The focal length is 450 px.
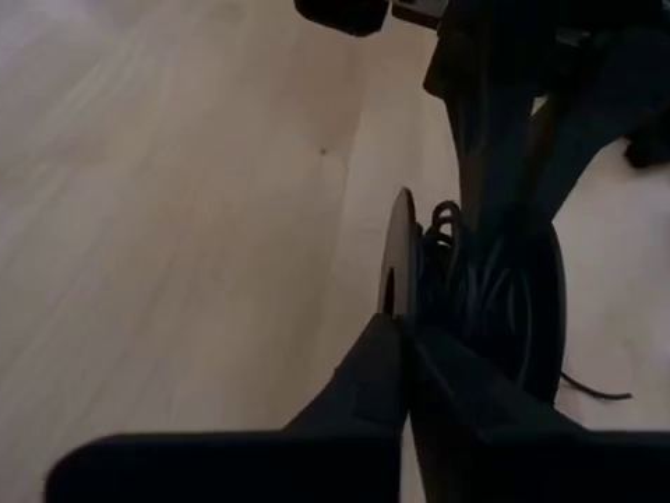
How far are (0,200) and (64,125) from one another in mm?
45

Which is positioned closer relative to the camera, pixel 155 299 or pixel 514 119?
pixel 514 119

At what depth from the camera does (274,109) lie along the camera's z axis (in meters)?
0.249

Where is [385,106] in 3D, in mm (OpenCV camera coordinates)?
(34, -94, 294)

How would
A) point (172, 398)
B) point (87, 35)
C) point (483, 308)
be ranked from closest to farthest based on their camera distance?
point (483, 308) → point (172, 398) → point (87, 35)

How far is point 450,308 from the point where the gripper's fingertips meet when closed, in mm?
17

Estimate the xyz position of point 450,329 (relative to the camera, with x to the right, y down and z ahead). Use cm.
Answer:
(3.0, 2.0, 11.4)

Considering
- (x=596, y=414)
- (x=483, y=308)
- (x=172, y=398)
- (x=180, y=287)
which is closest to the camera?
(x=483, y=308)

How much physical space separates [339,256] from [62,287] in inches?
4.15

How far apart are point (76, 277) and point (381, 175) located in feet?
0.509

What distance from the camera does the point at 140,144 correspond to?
0.200 m

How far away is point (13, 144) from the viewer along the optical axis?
0.177 metres

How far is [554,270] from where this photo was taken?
12.1cm

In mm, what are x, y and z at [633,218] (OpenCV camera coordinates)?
(231, -26, 335)

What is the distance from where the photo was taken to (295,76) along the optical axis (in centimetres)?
27.6

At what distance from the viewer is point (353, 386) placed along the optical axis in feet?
0.225

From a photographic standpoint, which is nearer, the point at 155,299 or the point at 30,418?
the point at 30,418

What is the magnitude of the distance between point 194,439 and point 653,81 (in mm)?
148

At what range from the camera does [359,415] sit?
0.198 ft

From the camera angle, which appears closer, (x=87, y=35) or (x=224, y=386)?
(x=224, y=386)

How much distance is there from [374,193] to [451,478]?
18.4 centimetres

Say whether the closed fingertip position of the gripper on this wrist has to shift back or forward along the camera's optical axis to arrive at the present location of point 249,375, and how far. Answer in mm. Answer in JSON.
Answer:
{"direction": "forward", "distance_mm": 48}

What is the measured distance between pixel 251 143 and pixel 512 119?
137 millimetres

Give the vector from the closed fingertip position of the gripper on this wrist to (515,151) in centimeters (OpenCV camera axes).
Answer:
(3.5, -4.9, 1.8)

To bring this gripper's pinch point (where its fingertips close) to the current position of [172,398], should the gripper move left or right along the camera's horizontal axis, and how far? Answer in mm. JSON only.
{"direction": "left", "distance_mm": 67}

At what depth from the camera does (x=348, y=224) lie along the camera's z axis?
0.715 feet

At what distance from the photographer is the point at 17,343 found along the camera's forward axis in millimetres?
138
